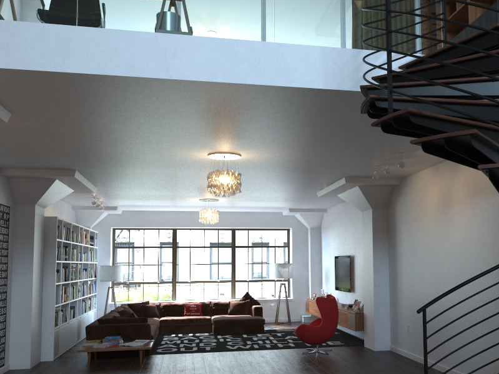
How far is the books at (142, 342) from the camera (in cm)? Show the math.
Endpoints: (134, 341), (153, 341)
Actual span: about 32.7 cm
Span in the image = 153 - 134 = 19 px
Focal length: about 550 px
Distance from the camera = focal length * actual span / span in the image = 550 * 32.7 / 19 = 946.6 cm
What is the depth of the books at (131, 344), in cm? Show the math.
Endpoints: (118, 344), (147, 343)
Actual span: about 47.1 cm
Span in the image = sqrt((147 - 118)^2 + (344 - 343)^2) = 29 px
Distance from the camera = focal length * actual span / span in the image = 550 * 47.1 / 29 = 893.3 cm
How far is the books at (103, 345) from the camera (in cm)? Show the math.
Endpoints: (93, 345), (118, 345)
Actual span: about 40.3 cm
Span in the image = 118 - 93 = 25 px
Distance from the camera = focal length * actual span / span in the image = 550 * 40.3 / 25 = 886.6 cm
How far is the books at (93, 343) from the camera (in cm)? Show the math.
Endpoints: (82, 343), (101, 343)
Actual span: about 31.3 cm
Span in the image = 101 - 82 = 19 px
Distance from the camera = focal length * actual span / span in the image = 550 * 31.3 / 19 = 906.1 cm
